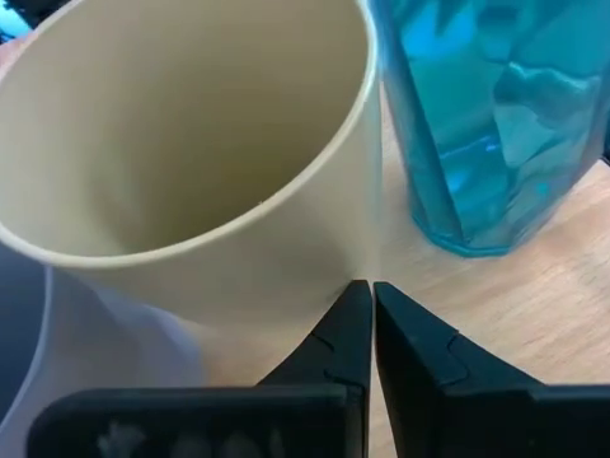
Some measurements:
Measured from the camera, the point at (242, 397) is 4 centimetres away.
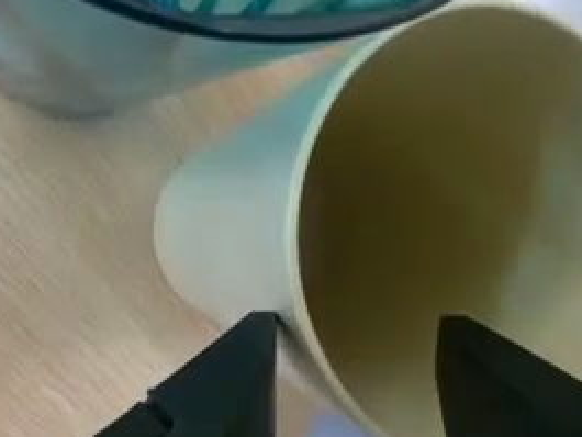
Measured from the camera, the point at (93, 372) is 22 centimetres away.
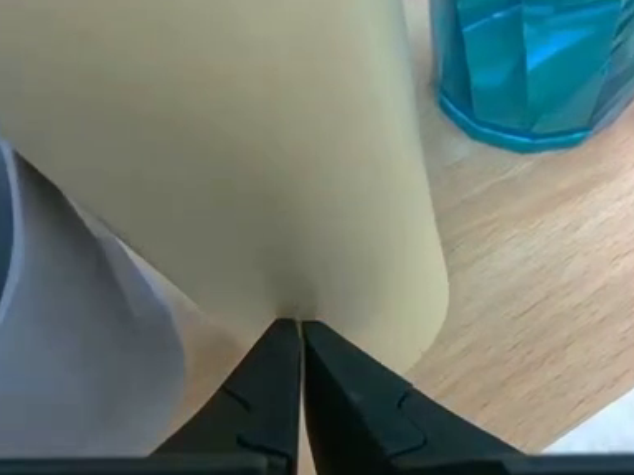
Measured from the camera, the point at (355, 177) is 10 centimetres away.
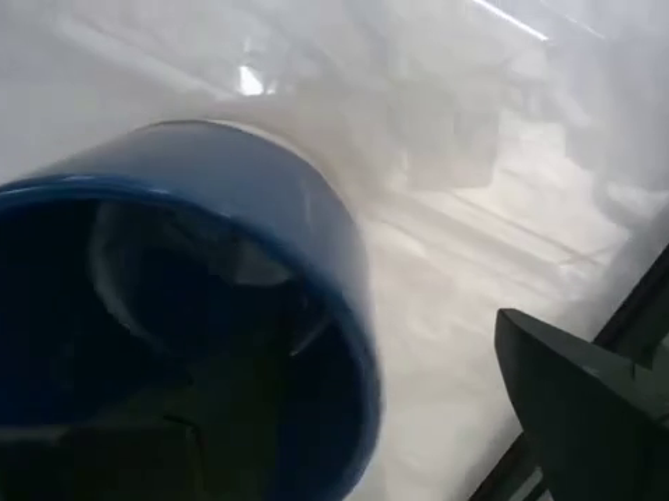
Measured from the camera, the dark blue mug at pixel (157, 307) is 18 centimetres away.
